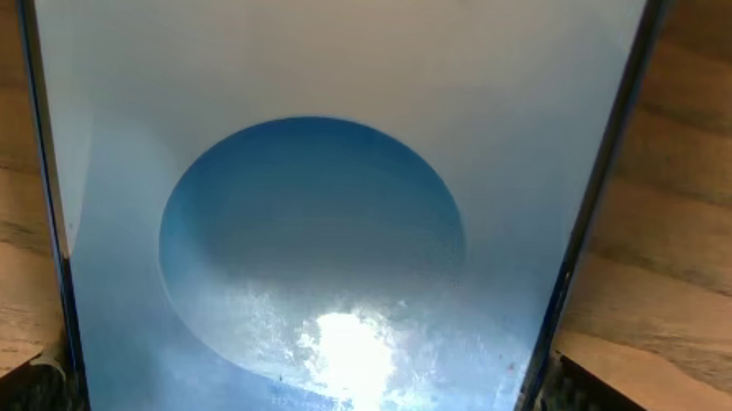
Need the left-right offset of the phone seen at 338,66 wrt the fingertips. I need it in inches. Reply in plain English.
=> Around 0.2 inches to the right.
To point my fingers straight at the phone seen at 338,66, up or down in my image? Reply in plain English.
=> Up, in its own frame.
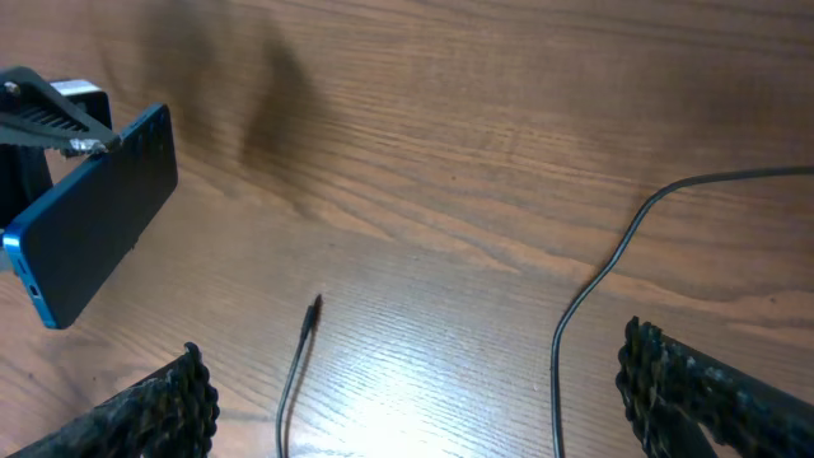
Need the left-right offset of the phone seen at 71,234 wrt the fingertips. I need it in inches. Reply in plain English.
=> Around 7.1 inches to the left.
